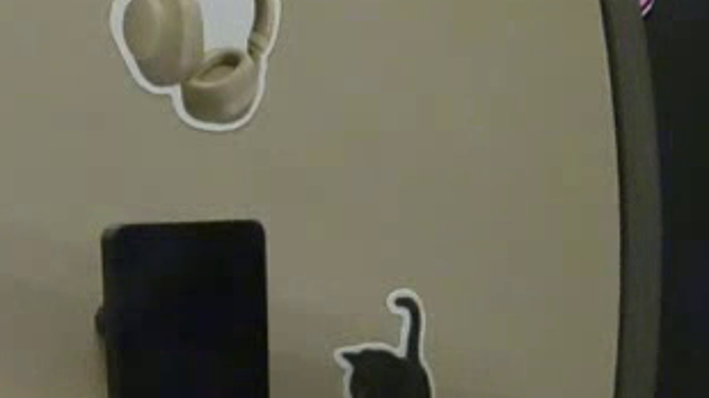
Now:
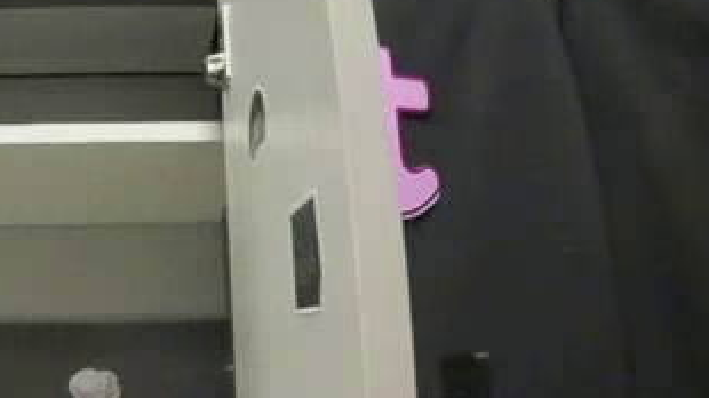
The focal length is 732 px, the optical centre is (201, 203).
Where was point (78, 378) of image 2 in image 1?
hidden
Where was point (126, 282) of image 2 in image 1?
hidden
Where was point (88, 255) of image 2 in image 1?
hidden
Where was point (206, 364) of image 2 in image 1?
hidden
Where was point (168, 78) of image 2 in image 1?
out of view
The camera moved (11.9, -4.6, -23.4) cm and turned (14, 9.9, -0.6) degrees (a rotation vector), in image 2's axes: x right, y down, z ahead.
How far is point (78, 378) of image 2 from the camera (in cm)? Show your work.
In image 1: hidden, so can't triangulate
Estimated depth ≈ 82.8 cm
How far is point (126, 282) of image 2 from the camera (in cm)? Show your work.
In image 1: hidden, so can't triangulate
Estimated depth ≈ 86.3 cm
